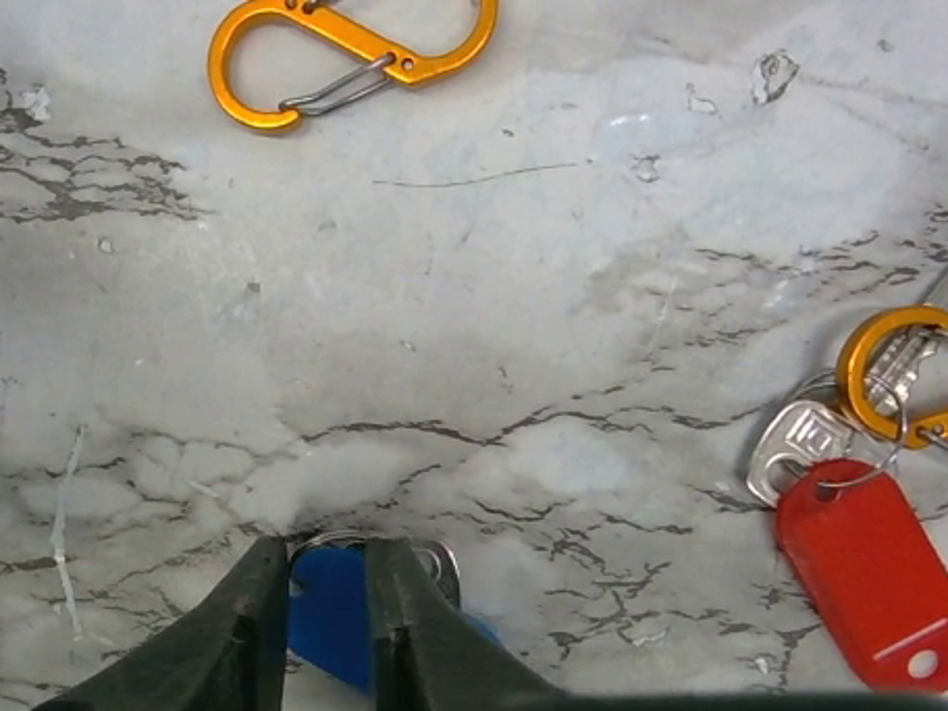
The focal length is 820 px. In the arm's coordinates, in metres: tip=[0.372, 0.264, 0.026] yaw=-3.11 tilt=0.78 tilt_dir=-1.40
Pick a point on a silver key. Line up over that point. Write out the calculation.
Silver key: pixel (890, 377)
Going straight down, the gripper lands at: (332, 547)
Error right in the picture ~ 0.098 m
Error up in the picture ~ 0.031 m
Picture right, in the arm's axes = (cos(yaw), sin(yaw)) = (cos(-3.11), sin(-3.11)) = (-1.000, -0.032)
Picture up, in the arm's axes = (-sin(yaw), cos(yaw)) = (0.032, -1.000)
Move = error right * picture right + error up * picture up = 0.098 * (-1.000, -0.032) + 0.031 * (0.032, -1.000) = (-0.097, -0.034) m
Goal = tip + move = (0.372, 0.264) + (-0.097, -0.034) = (0.275, 0.230) m
Distance to move = sqrt((-0.097)**2 + (-0.034)**2) = 0.103 m
Lined up already (within 0.02 m)? 0.103 >= 0.02, so no
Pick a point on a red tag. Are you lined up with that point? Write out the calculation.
Red tag: pixel (894, 614)
Going straight down, the gripper lands at: (332, 547)
Error right in the picture ~ 0.101 m
Error up in the picture ~ -0.011 m
Picture right, in the arm's axes = (cos(yaw), sin(yaw)) = (cos(-3.11), sin(-3.11)) = (-1.000, -0.032)
Picture up, in the arm's axes = (-sin(yaw), cos(yaw)) = (0.032, -1.000)
Move = error right * picture right + error up * picture up = 0.101 * (-1.000, -0.032) + (-0.011) * (0.032, -1.000) = (-0.101, 0.008) m
Goal = tip + move = (0.372, 0.264) + (-0.101, 0.008) = (0.271, 0.272) m
Distance to move = sqrt((-0.101)**2 + 0.008**2) = 0.101 m
Lined up (within 0.02 m)? 0.101 >= 0.02, so no
